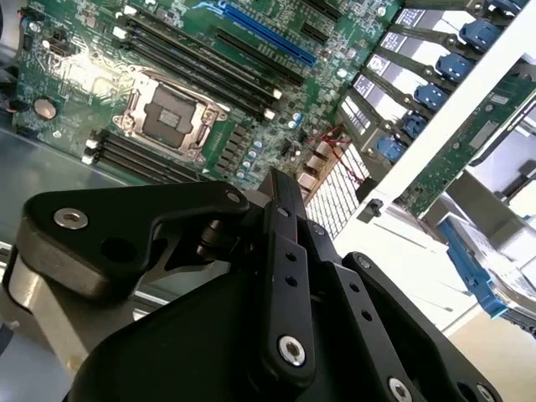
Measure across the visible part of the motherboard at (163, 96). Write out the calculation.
Actual size ≈ 32.3 cm
Edges: (18, 96), (342, 96)
Size in the image = 342 - 18 = 324 px
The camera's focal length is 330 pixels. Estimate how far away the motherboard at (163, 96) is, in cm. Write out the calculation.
Depth = focal length · actual size / size in the image = 330 · 32.3 / 324 = 32.9 cm
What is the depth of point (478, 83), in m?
0.17
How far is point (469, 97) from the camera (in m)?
0.18
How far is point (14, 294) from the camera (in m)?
0.07
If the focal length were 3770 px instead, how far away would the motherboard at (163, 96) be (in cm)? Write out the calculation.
Depth = focal length · actual size / size in the image = 3770 · 32.3 / 324 = 375.8 cm
